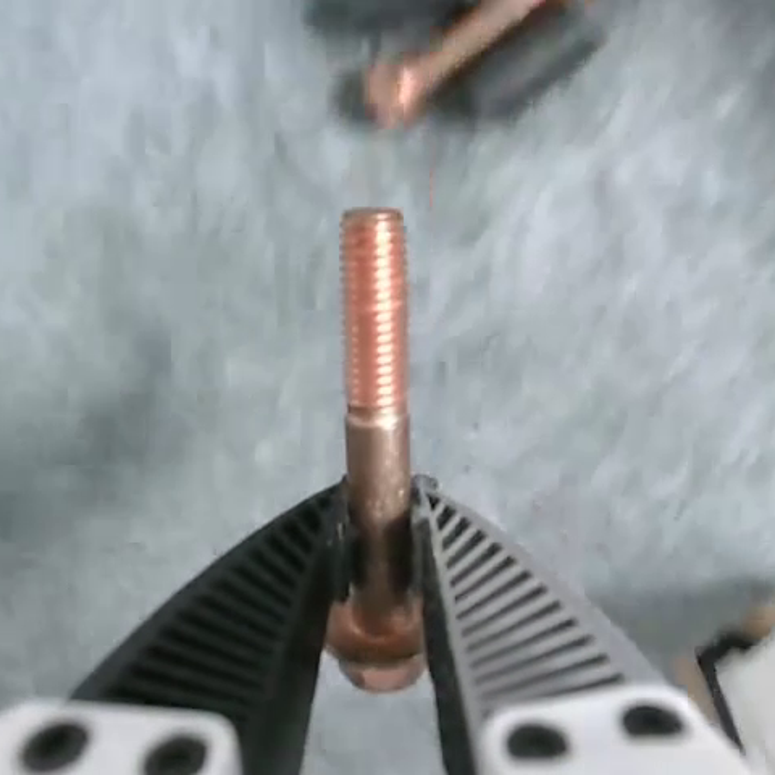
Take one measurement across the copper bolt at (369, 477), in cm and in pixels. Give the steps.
True span ~ 8.3 cm
Opposite edges: (361, 210), (376, 690)
Apparent span = sqrt((376 - 361)**2 + (690 - 210)**2) = 480 px
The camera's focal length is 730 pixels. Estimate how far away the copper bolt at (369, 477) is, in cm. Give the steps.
Distance from the camera = focal length * true span / apparent span = 730 * 8.3 / 480 = 12.6 cm
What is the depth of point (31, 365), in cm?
22.6
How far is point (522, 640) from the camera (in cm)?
9.0
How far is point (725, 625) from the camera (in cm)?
24.3
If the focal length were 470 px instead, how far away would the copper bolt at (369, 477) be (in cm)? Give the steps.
Distance from the camera = focal length * true span / apparent span = 470 * 8.3 / 480 = 8.1 cm
